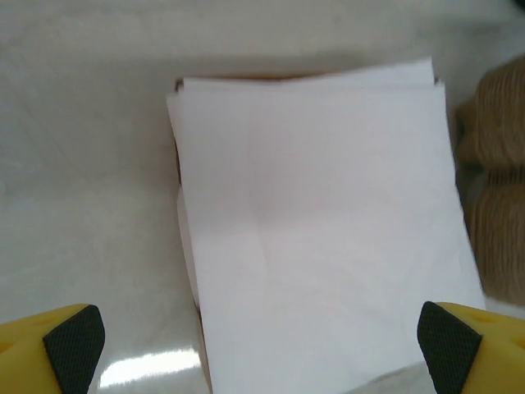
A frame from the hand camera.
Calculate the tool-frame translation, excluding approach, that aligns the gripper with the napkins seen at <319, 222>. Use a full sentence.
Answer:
The in-plane displacement from the gripper axis to the napkins seen at <319, 222> amounts to 3.9 cm right and 3.3 cm down.
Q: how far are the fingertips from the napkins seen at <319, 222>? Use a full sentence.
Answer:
From the fingertips, the distance to the napkins seen at <319, 222> comes to 12.4 cm.
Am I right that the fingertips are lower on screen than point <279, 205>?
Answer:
Yes.
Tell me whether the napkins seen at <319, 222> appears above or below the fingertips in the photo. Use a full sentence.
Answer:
The napkins seen at <319, 222> appears above the fingertips in the photo.
